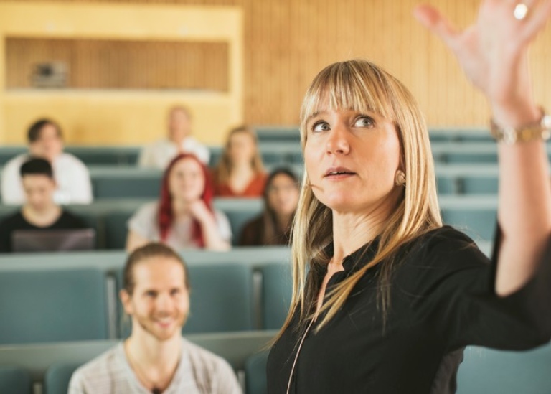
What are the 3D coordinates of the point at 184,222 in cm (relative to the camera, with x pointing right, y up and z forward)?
(-33, -9, 319)

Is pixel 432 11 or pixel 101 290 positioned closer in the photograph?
pixel 432 11

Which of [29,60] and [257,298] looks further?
[29,60]

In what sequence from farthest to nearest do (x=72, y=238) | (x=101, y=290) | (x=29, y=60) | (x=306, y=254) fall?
(x=29, y=60) > (x=72, y=238) > (x=101, y=290) > (x=306, y=254)

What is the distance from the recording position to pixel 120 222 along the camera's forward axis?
10.7ft

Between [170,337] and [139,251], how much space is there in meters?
0.26

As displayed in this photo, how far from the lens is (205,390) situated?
1787 millimetres

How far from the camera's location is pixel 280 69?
7598 mm

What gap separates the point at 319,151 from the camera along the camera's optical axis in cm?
92

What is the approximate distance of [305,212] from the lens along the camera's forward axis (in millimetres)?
1063

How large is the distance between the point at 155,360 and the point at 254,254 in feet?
2.60

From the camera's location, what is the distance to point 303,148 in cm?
100

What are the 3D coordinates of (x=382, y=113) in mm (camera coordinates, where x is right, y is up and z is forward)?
(109, 85, 890)

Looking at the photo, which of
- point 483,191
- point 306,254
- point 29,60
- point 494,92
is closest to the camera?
point 494,92

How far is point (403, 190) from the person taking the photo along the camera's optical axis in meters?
0.93

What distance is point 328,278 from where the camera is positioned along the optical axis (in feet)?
3.24

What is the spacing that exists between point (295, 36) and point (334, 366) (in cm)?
692

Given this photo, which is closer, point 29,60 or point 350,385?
point 350,385

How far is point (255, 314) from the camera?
2.43m

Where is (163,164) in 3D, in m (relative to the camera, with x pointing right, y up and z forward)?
(-0.63, 0.18, 5.00)

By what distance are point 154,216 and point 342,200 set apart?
2304 mm

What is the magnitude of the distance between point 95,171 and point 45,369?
2552mm

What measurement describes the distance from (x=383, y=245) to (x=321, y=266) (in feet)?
0.53
